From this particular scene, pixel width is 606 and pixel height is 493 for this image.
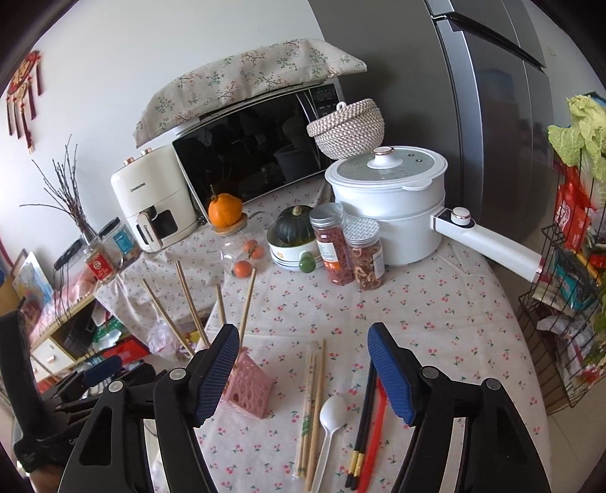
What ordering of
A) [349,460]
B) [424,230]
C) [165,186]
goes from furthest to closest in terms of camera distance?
[165,186] → [424,230] → [349,460]

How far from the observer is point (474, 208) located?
0.470 m

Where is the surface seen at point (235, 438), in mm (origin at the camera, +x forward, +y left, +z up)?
(262, 101, -249)

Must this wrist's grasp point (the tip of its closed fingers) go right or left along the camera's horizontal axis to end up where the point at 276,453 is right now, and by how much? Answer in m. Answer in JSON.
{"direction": "left", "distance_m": 0.039}

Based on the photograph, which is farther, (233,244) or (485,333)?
(233,244)

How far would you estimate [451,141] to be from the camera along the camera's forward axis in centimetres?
43.1

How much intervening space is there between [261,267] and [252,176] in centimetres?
23.9

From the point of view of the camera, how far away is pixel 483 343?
25.5cm

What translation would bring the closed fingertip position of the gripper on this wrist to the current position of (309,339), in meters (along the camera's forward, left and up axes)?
(0.241, -0.006, -0.081)

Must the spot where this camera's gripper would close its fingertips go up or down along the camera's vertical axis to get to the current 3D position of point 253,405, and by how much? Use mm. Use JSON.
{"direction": "down", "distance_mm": 149}

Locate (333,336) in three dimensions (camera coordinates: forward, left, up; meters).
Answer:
(0.362, -0.046, -0.111)

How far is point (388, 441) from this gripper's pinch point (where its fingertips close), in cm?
21.9

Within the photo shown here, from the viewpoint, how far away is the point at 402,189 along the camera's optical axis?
0.308m

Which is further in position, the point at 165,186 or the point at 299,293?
the point at 165,186

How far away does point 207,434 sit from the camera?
10.73 inches

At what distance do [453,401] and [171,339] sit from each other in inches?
30.18

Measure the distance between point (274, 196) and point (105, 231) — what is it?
0.573 metres

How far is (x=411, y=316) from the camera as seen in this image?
13.47 inches

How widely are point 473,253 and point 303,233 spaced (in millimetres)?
356

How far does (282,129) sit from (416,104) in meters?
0.371

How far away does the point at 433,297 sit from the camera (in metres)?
0.353

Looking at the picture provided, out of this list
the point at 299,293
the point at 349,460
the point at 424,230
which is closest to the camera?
the point at 349,460

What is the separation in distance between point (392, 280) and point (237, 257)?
345 millimetres

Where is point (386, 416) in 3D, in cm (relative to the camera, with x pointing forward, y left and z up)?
(23.9, -10.3, -18.9)

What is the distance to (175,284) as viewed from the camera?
25.80 inches

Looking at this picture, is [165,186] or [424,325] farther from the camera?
[165,186]

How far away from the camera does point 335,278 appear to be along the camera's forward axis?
436 mm
